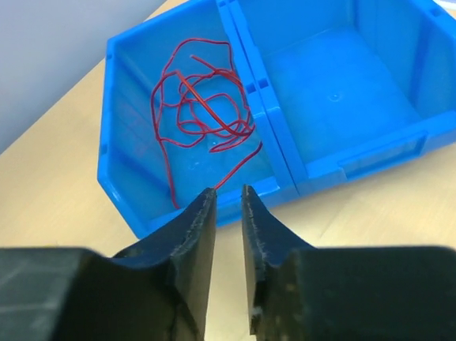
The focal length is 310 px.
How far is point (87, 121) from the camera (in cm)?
49.1
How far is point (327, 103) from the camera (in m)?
0.351
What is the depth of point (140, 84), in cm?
39.0
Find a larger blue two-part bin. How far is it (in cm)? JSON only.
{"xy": [361, 66], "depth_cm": 36.0}
